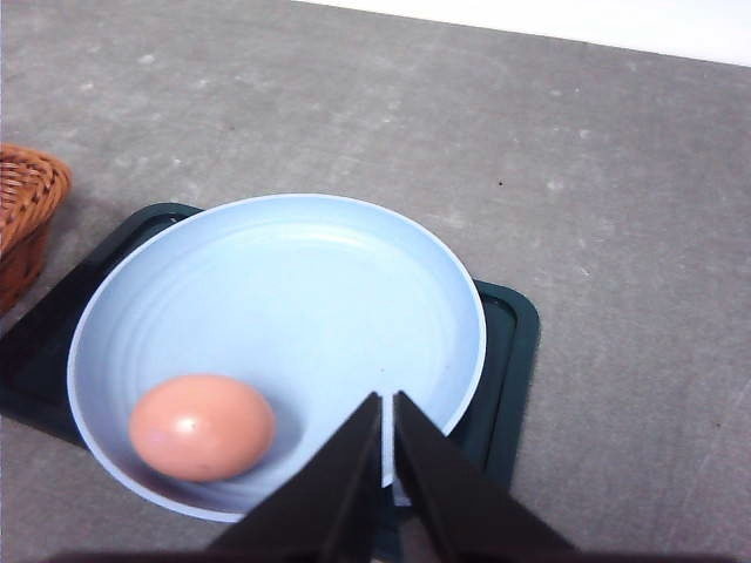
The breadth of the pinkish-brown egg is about 5.8 centimeters.
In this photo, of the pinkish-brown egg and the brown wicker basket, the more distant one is the brown wicker basket.
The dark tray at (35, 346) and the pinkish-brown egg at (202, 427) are 13.6 centimeters apart.
